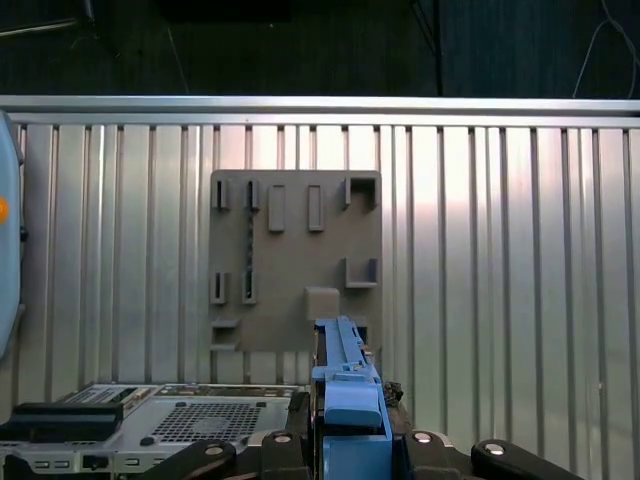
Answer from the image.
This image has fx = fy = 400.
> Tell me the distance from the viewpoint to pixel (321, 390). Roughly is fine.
Roughly 14 centimetres from the viewpoint.
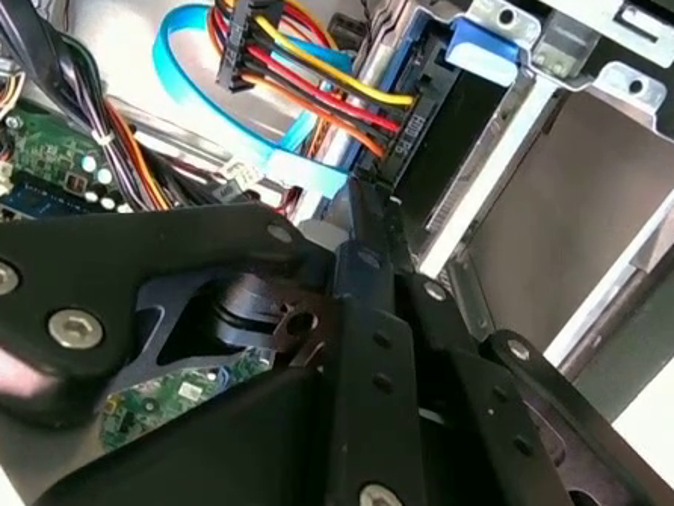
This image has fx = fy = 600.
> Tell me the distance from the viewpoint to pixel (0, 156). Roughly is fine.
Roughly 30 centimetres from the viewpoint.
